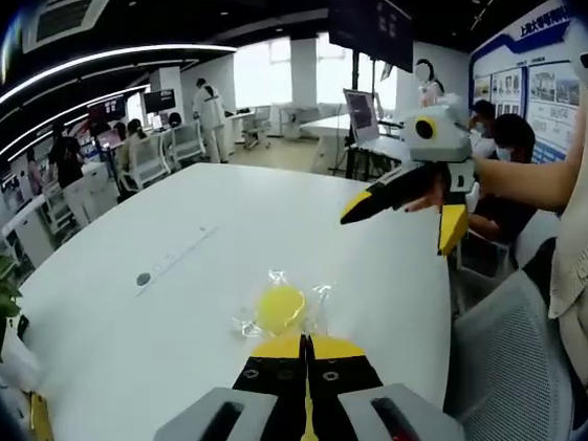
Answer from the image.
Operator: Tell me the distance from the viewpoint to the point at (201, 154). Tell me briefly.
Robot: Roughly 10.0 feet from the viewpoint.
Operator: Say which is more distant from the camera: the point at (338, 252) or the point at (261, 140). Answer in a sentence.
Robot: The point at (261, 140) is further.
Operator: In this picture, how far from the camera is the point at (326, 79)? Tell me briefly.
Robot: Roughly 13.5 feet from the viewpoint.
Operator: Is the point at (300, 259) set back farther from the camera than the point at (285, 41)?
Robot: no
